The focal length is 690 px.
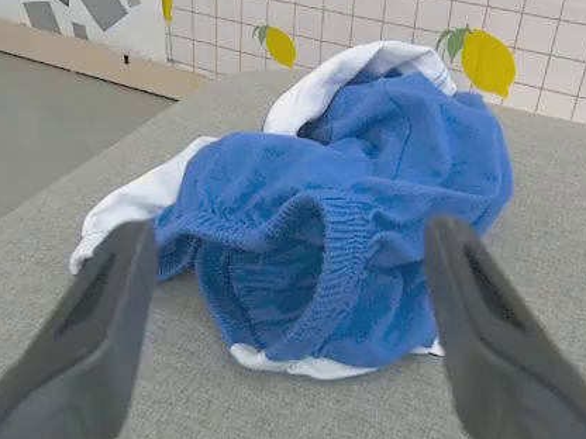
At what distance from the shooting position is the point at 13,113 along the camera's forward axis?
1273mm

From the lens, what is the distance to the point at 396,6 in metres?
1.018

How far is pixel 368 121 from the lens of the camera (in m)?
0.306

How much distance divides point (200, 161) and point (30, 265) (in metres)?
0.117

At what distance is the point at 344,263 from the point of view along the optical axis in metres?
0.240

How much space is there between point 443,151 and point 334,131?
2.37 inches

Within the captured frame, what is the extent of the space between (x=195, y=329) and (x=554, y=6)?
0.805 meters

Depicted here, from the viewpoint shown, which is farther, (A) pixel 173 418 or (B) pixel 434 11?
(B) pixel 434 11

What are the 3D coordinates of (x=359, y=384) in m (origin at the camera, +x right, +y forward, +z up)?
(0.026, 0.279, -0.066)

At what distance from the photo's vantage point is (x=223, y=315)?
29.2cm

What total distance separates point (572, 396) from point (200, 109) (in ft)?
1.503

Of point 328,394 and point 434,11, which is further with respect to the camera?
point 434,11

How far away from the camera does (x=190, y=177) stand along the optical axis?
304mm

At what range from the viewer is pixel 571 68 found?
0.957 meters

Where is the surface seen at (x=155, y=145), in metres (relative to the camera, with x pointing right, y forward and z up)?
(-0.093, 0.459, 0.051)

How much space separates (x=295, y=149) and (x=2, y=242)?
0.623ft

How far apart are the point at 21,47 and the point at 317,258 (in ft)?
4.382

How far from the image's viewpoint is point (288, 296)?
0.279 metres

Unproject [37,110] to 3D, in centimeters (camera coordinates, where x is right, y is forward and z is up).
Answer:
(-48.9, 128.5, 21.0)

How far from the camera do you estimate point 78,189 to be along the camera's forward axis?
1.353 feet
